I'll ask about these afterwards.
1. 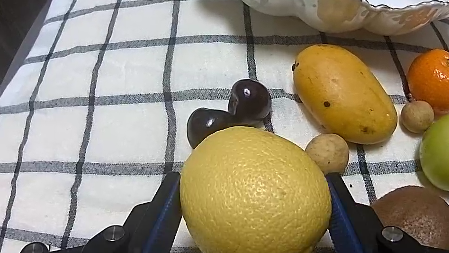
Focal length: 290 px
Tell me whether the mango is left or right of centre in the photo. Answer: right
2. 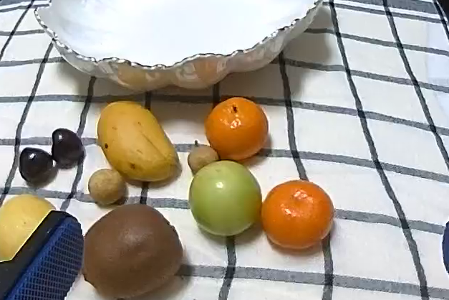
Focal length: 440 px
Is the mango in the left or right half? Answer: left
